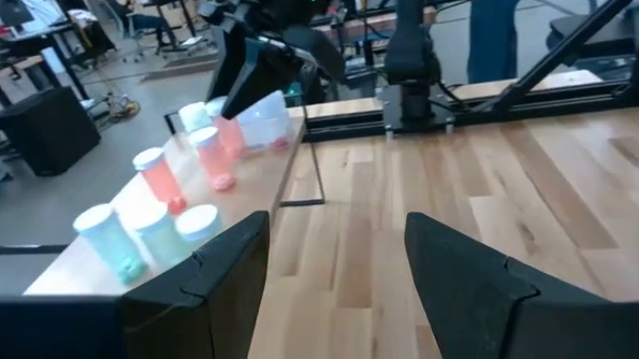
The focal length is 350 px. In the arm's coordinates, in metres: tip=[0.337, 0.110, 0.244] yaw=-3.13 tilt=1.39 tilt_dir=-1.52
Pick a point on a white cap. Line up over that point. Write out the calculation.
White cap: pixel (199, 223)
Going straight down, the gripper lands: below the image
Offset right in the image ~ -0.095 m
Offset up in the image ~ 0.086 m
Image right, in the arm's axes = (cos(yaw), sin(yaw)) = (cos(-3.13), sin(-3.13)) = (-1.000, -0.012)
Image up, in the arm's axes = (-sin(yaw), cos(yaw)) = (0.012, -1.000)
Move = offset right * image right + offset up * image up = -0.095 * (-1.000, -0.012) + 0.086 * (0.012, -1.000) = (0.096, -0.085) m
Goal = tip + move = (0.337, 0.110) + (0.096, -0.085) = (0.433, 0.025) m
Length of the move = sqrt(0.096**2 + (-0.085)**2) = 0.128 m
Lined up to begin with (within 0.02 m)? 0.128 >= 0.02, so no
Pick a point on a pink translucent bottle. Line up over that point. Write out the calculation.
Pink translucent bottle: pixel (204, 139)
Going straight down, the gripper lands: below the image
Offset right in the image ~ -0.126 m
Offset up in the image ~ 0.211 m
Image right, in the arm's axes = (cos(yaw), sin(yaw)) = (cos(-3.13), sin(-3.13)) = (-1.000, -0.012)
Image up, in the arm's axes = (-sin(yaw), cos(yaw)) = (0.012, -1.000)
Move = offset right * image right + offset up * image up = -0.126 * (-1.000, -0.012) + 0.211 * (0.012, -1.000) = (0.129, -0.209) m
Goal = tip + move = (0.337, 0.110) + (0.129, -0.209) = (0.466, -0.099) m
Length of the move = sqrt(0.129**2 + (-0.209)**2) = 0.246 m
Lined up to begin with (within 0.02 m)? 0.246 >= 0.02, so no
